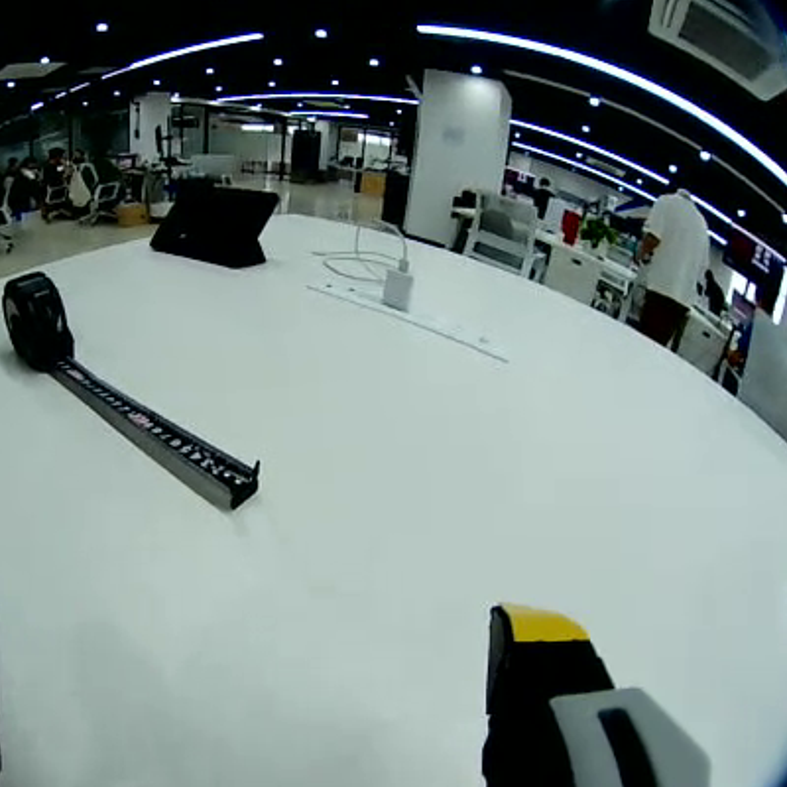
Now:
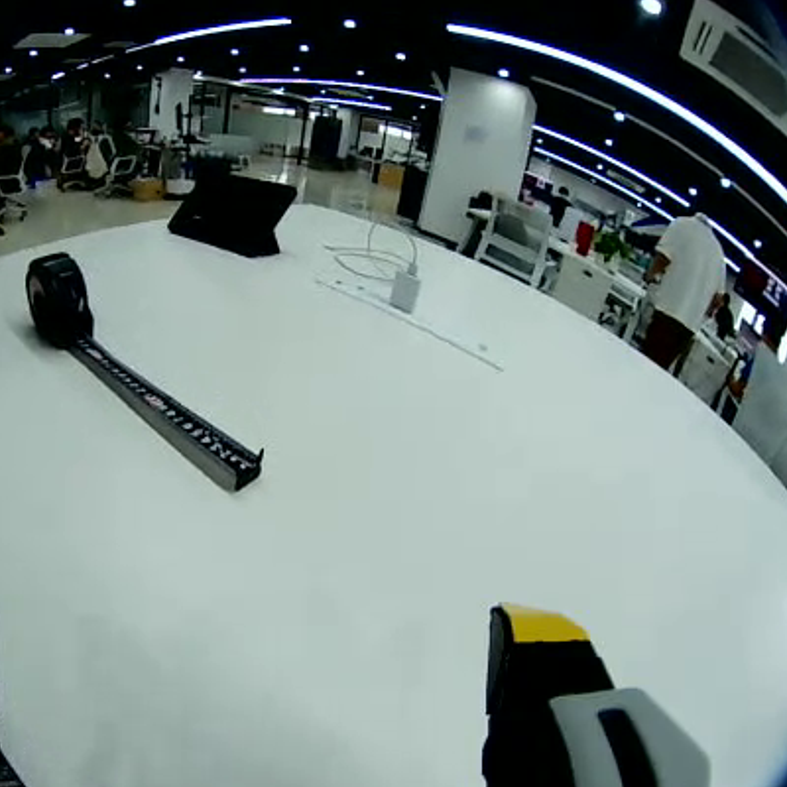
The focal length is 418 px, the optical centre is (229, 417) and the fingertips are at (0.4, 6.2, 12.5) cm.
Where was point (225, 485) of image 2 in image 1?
[220, 503]
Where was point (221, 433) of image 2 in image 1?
[212, 448]
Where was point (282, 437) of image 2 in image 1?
[277, 448]
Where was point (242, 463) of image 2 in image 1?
[237, 478]
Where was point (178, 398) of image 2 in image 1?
[164, 414]
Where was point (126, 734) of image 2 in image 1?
[126, 747]
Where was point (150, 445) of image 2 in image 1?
[139, 465]
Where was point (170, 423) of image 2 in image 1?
[157, 442]
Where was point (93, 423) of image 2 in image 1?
[76, 446]
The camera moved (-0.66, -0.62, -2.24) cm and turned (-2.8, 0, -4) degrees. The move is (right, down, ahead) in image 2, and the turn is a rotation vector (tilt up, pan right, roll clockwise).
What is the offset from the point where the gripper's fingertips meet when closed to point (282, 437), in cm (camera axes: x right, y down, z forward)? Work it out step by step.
In image 1: (277, 448)
Lens distortion: small
Without the rotation = (277, 448) rotated by (2.8, 0, 4) degrees = (275, 431)
Disparity in x = 275 - 282 = -7 px, too small to triangulate
Estimated depth ≈ 31.7 cm
Right of the camera = (x - centre x) · depth / focal length = (282 - 229) · 31.7 / 418 = 4.0 cm
Down from the camera = (y - centre y) · depth / focal length = (437 - 417) · 31.7 / 418 = 1.5 cm
Offset = (right, down, depth) - fingertips = (4.0, 1.5, 31.7) - (0.4, 6.2, 12.5) = (3.6, -4.7, 19.2) cm
Between the fingers? no
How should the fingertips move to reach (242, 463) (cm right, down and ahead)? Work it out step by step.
In image 1: (237, 478)
Lens distortion: small
Without the rotation = (237, 478) rotated by (2.8, 0, 4) degrees = (233, 458)
Disparity in x = 233 - 242 = -9 px, too small to triangulate
Estimated depth ≈ 27.3 cm
Right of the camera = (x - centre x) · depth / focal length = (242 - 229) · 27.3 / 418 = 0.8 cm
Down from the camera = (y - centre y) · depth / focal length = (463 - 417) · 27.3 / 418 = 3.0 cm
Offset = (right, down, depth) - fingertips = (0.8, 3.0, 27.3) - (0.4, 6.2, 12.5) = (0.4, -3.2, 14.8) cm
Between the fingers? no
